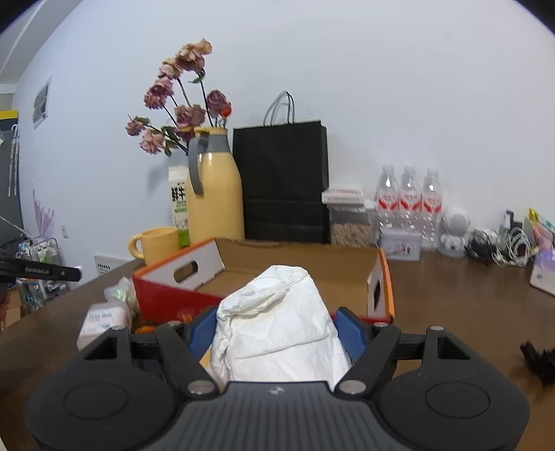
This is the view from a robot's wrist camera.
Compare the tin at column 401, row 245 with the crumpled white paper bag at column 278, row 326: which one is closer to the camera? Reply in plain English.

The closer one is the crumpled white paper bag.

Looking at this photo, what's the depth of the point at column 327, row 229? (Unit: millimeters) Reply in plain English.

It's roughly 651 millimeters from the lens.

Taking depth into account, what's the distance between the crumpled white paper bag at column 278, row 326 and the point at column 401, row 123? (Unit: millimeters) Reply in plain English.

They're about 700 millimeters apart.

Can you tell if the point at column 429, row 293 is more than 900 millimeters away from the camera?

No

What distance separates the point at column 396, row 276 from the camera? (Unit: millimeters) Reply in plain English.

Roughly 485 millimeters from the viewpoint.

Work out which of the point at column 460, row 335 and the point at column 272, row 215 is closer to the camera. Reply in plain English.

Should be the point at column 460, row 335.

